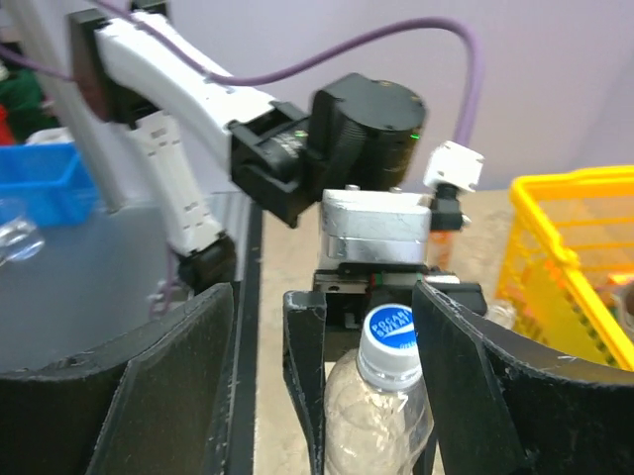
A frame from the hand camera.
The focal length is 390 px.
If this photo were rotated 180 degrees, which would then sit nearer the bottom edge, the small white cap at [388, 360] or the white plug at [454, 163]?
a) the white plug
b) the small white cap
a)
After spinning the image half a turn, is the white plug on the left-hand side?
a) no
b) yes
b)
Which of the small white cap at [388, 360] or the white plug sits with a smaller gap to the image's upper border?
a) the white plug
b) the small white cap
a)
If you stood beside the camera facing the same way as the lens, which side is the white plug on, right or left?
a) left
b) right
b)
